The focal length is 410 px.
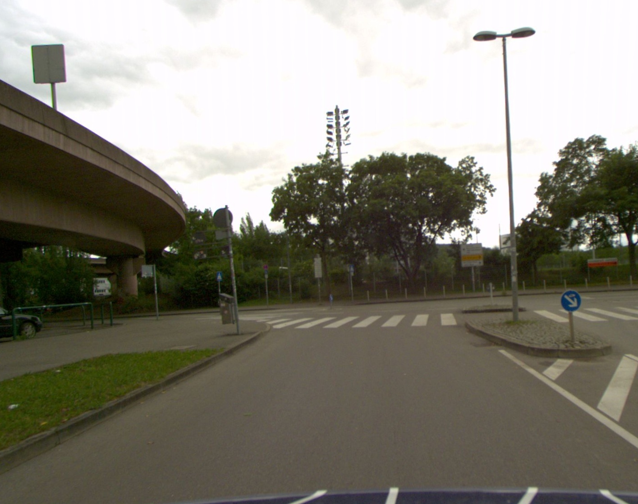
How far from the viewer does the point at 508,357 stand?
7.43 m

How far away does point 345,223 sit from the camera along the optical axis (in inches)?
1398

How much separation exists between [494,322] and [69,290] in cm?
6439

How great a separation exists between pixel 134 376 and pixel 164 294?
4233cm

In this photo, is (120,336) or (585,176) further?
(585,176)

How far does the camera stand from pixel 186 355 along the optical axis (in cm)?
954

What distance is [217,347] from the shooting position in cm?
1052

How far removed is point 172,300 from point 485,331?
145 feet

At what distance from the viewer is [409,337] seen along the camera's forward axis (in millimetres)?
11101

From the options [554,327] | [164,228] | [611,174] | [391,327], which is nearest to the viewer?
[554,327]

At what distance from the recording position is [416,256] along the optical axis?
36569mm

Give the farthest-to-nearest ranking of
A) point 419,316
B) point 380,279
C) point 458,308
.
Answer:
point 380,279 → point 458,308 → point 419,316

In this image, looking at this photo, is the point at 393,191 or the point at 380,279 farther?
the point at 380,279

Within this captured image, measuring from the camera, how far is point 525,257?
3416cm

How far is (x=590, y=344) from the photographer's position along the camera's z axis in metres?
7.04

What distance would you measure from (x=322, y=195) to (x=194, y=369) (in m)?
31.0

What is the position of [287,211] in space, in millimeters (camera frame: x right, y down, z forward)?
(-2205, -3357, 36050)

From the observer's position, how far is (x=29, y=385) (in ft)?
23.7

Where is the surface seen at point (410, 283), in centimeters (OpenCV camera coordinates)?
(961, 321, 4072)

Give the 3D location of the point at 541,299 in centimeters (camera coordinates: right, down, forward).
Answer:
(1375, 286, 2301)

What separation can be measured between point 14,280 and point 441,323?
8458cm

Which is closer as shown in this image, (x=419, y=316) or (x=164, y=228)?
(x=419, y=316)

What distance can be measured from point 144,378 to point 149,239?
53.1 meters
